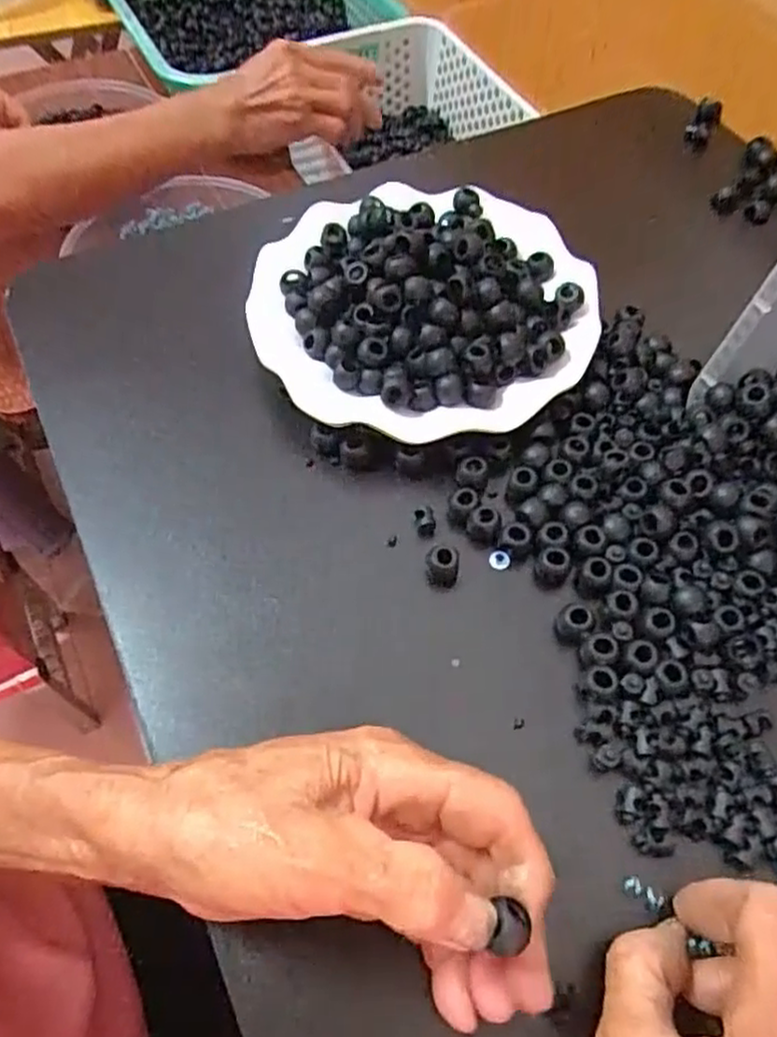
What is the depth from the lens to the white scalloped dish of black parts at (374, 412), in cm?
37.6
